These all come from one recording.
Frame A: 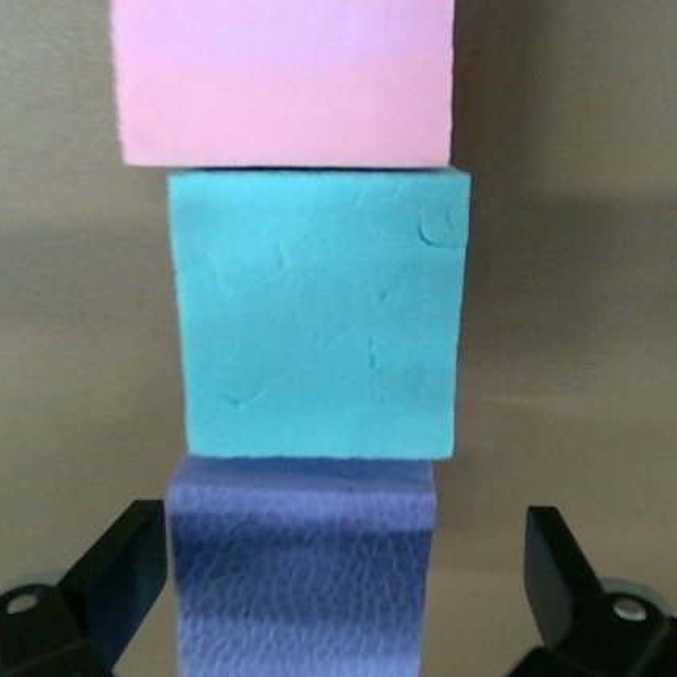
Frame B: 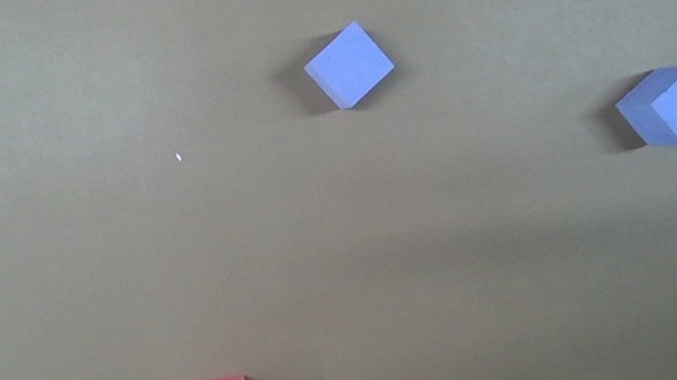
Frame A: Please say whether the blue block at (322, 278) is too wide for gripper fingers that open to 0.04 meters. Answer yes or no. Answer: Yes.
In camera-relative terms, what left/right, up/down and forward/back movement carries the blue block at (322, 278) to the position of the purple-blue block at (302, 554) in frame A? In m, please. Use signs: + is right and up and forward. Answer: -0.006, -0.062, 0.016
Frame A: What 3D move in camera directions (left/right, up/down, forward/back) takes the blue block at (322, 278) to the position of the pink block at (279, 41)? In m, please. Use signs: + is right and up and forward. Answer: -0.006, 0.042, -0.014
